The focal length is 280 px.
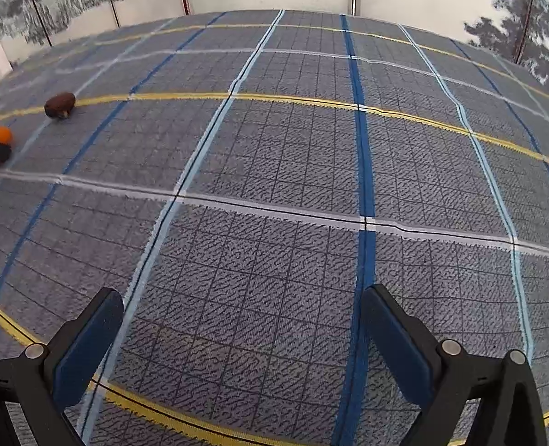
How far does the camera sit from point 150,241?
135mm

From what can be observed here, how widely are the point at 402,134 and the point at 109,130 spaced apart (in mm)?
230

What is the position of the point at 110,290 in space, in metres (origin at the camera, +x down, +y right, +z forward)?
(0.027, -0.061, 0.092)

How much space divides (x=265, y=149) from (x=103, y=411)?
17.1 cm

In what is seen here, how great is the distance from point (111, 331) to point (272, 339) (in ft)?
0.210

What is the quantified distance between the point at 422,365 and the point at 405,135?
16.5cm

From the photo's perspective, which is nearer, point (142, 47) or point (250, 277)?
point (250, 277)

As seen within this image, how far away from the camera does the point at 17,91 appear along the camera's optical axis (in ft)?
1.001

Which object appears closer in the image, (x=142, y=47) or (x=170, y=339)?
(x=170, y=339)

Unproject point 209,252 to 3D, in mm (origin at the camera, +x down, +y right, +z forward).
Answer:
(14, -31, 133)

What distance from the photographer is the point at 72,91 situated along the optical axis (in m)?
0.253

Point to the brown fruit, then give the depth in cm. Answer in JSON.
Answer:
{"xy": [59, 105], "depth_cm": 20.1}

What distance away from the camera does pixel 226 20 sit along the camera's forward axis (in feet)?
1.182

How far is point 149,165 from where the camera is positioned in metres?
0.168

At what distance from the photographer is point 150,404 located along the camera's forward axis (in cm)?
9.1

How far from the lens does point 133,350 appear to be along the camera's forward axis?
0.104m

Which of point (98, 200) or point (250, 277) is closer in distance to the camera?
point (250, 277)

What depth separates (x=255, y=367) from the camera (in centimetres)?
10.3
